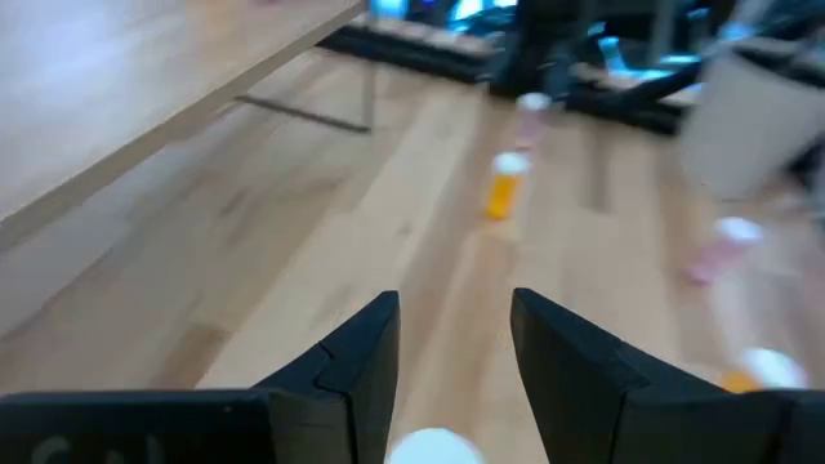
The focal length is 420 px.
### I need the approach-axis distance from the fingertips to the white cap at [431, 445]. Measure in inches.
1.9 in forward.

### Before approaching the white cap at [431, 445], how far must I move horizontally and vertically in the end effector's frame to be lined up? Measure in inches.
0.1 in left, then 3.9 in down.

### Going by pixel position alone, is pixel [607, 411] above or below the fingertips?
Below.

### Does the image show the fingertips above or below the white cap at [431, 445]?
Above.

